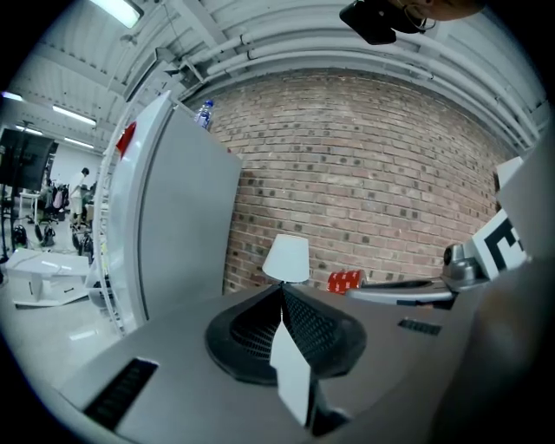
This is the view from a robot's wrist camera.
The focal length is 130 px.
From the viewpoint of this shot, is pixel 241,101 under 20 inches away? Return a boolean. False
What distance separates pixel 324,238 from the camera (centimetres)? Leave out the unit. 66.9
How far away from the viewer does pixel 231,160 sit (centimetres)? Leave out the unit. 65.4
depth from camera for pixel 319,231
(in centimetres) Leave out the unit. 67.8
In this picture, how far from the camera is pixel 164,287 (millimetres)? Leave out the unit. 376
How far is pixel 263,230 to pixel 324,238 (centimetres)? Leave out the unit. 34.8
